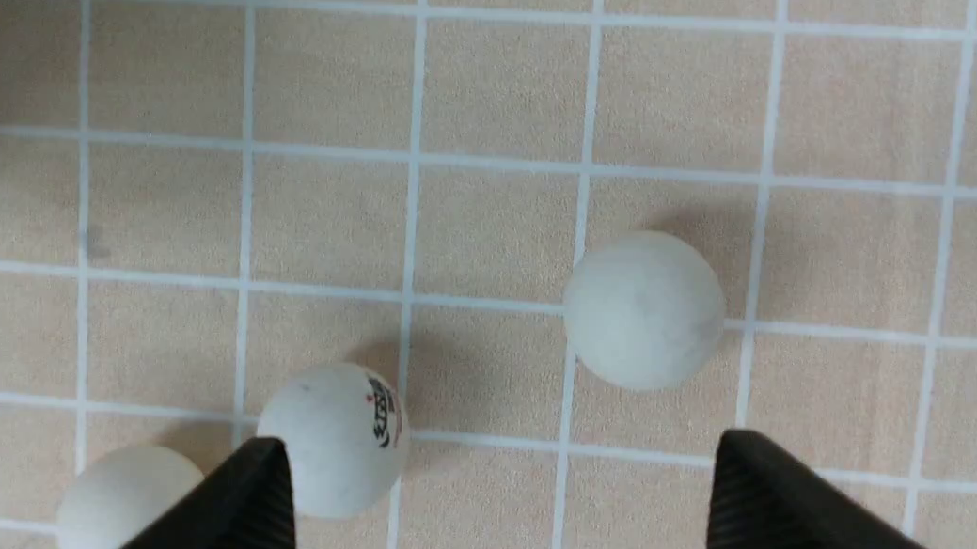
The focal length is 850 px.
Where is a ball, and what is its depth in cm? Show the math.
Position in the image: (643, 300)
Endpoints: (564, 311), (724, 311)
Size in pixels = 724 − 564 = 160 px
True size ≈ 3.8 cm
Depth = focal length × true size ÷ size in pixels = 850 × 3.8 ÷ 160 = 20.2 cm
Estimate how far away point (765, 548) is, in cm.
9.8
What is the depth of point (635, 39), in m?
0.228
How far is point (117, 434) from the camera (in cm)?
25.5
